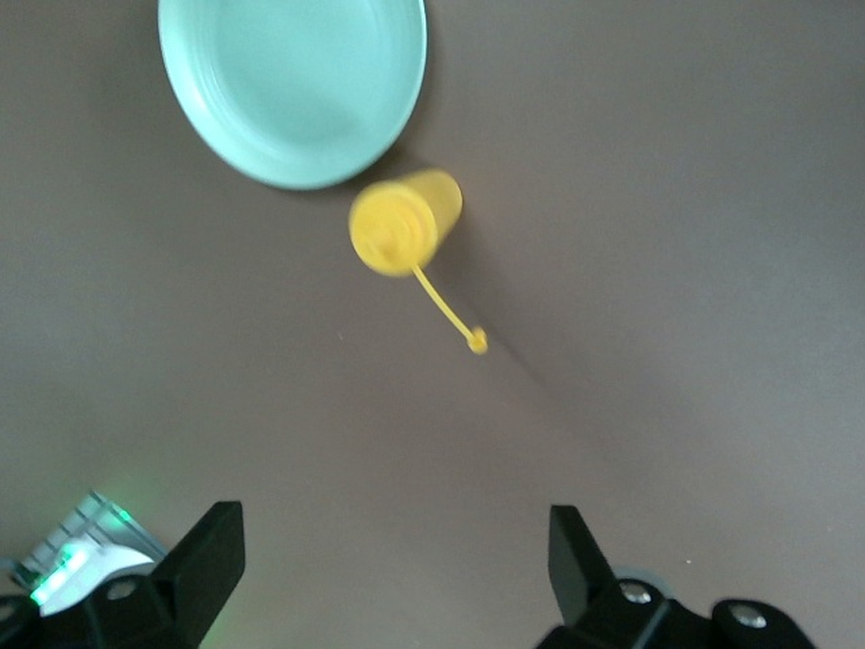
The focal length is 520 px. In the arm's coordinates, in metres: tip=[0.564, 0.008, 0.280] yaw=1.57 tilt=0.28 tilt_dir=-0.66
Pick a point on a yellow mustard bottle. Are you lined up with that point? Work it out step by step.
Yellow mustard bottle: at (403, 223)
Spot straight below the gripper: (477, 288)
Gap right in the picture ≈ -0.027 m
Gap up in the picture ≈ 0.072 m
Picture right, in the arm's axes = (cos(yaw), sin(yaw)) = (cos(1.57), sin(1.57)) = (0.001, 1.000)
Picture up, in the arm's axes = (-sin(yaw), cos(yaw)) = (-1.000, 0.001)
Move = gap right × picture right + gap up × picture up = -0.027 × (0.001, 1.000) + 0.072 × (-1.000, 0.001) = (-0.072, -0.027) m
New position = tip + move = (0.564, 0.008) + (-0.072, -0.027) = (0.492, -0.019) m
Distance to move = √((-0.072)² + (-0.027)²) = 0.077 m
Lined up (within 0.02 m)? 0.077 ≥ 0.02, so no
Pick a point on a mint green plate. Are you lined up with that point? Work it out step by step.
Mint green plate: at (291, 81)
Spot straight below the gripper: (477, 288)
Gap right in the picture ≈ -0.144 m
Gap up in the picture ≈ 0.157 m
Picture right, in the arm's axes = (cos(yaw), sin(yaw)) = (cos(1.57), sin(1.57)) = (0.001, 1.000)
Picture up, in the arm's axes = (-sin(yaw), cos(yaw)) = (-1.000, 0.001)
Move = gap right × picture right + gap up × picture up = -0.144 × (0.001, 1.000) + 0.157 × (-1.000, 0.001) = (-0.157, -0.144) m
New position = tip + move = (0.564, 0.008) + (-0.157, -0.144) = (0.407, -0.136) m
Distance to move = √((-0.157)² + (-0.144)²) = 0.213 m
Lined up (within 0.02 m)? 0.213 ≥ 0.02, so no
